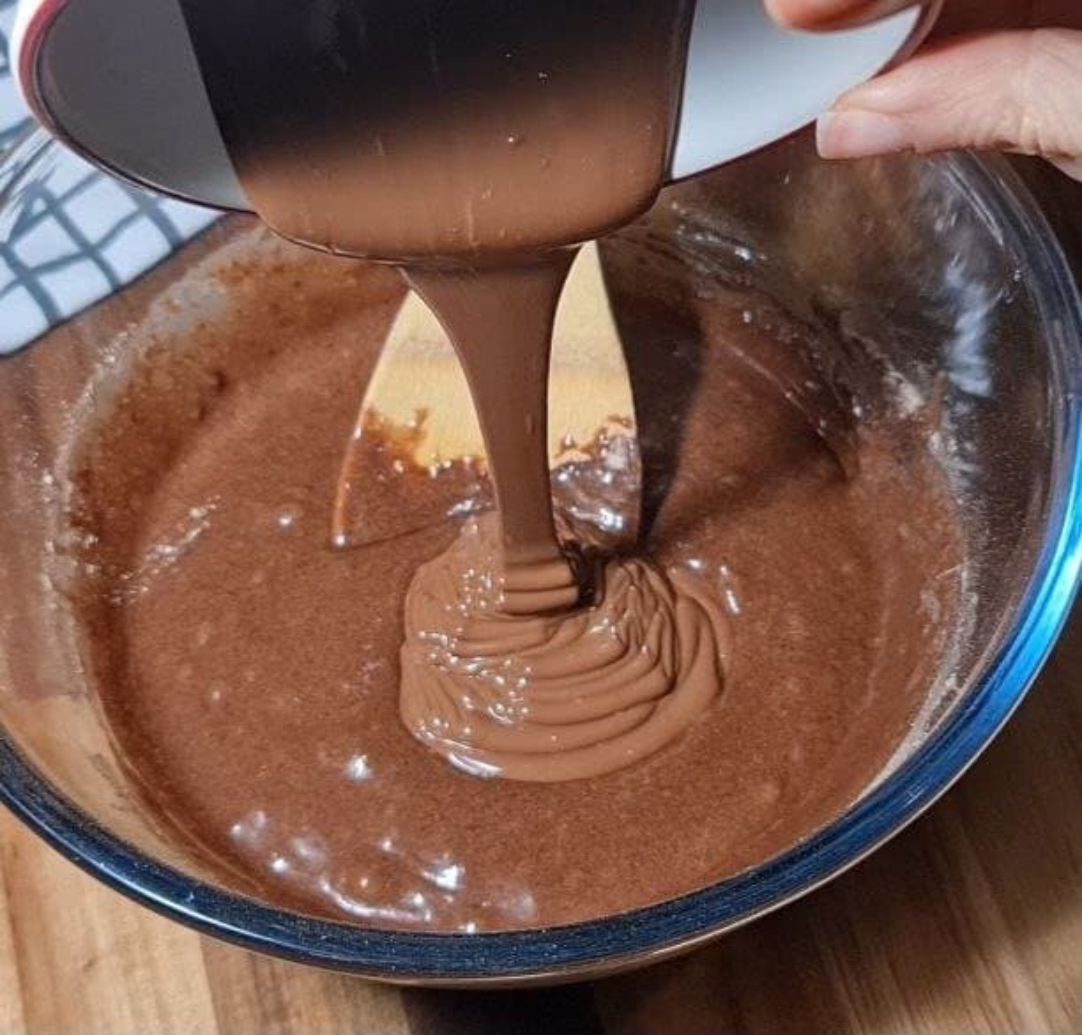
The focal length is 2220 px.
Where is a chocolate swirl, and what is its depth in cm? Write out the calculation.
Position in the image: (556, 666)
Edges: (403, 666), (722, 666)
Size in pixels = 722 - 403 = 319 px
Actual size ≈ 6.0 cm
Depth = focal length × actual size / size in pixels = 2220 × 6.0 / 319 = 41.8 cm
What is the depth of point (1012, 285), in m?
0.404
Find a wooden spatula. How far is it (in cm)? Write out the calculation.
Position in the image: (449, 416)
Edges: (340, 476), (616, 331)
Size in pixels = √((616 - 340)² + (476 - 331)²) = 312 px
Actual size ≈ 6.4 cm
Depth = focal length × actual size / size in pixels = 2220 × 6.4 / 312 = 45.5 cm
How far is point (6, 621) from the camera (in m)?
0.407
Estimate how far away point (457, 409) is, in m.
0.455
